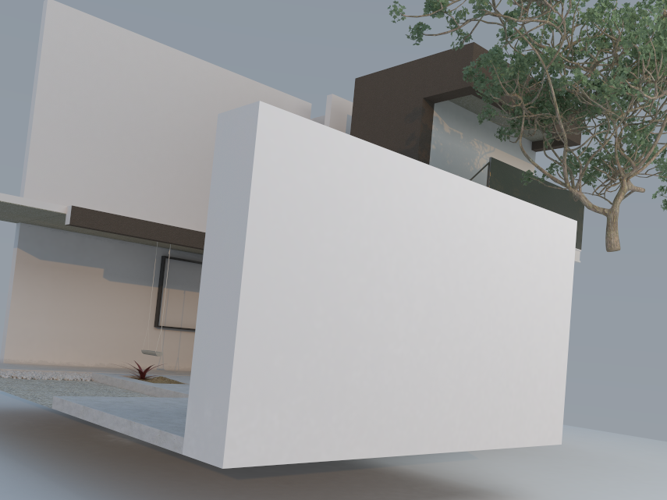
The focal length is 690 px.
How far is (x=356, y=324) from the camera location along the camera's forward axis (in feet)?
16.6

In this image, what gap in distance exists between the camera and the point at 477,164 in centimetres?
1300

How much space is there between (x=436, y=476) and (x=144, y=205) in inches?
280

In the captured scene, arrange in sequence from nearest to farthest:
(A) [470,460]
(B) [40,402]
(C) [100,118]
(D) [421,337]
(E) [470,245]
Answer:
(D) [421,337] → (E) [470,245] → (B) [40,402] → (A) [470,460] → (C) [100,118]

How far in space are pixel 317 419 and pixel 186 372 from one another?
26.0ft

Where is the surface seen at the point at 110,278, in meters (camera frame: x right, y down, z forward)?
(-3.79, 0.49, 11.75)

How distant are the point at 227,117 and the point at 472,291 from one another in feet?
8.65

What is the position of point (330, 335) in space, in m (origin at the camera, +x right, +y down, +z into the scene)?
(-0.02, 0.61, 4.88)

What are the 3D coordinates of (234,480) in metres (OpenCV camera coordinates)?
(-1.01, 2.33, 6.86)

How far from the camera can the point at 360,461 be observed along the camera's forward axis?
8.62 meters

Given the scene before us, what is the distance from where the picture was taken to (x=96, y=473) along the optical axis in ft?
21.8

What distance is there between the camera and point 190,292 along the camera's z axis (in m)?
12.8

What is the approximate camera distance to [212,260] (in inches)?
184

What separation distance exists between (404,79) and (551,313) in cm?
662

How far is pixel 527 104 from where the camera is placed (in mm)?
9194

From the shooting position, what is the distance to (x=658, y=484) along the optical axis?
29.2 feet

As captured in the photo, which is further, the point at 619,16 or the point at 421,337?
the point at 619,16

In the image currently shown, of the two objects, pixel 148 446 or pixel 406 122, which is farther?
pixel 406 122

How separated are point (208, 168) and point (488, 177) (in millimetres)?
5254

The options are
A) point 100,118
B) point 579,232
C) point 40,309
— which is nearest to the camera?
point 40,309

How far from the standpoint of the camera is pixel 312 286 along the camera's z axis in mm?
4788

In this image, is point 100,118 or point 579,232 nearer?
point 100,118

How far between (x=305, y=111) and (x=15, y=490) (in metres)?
10.6
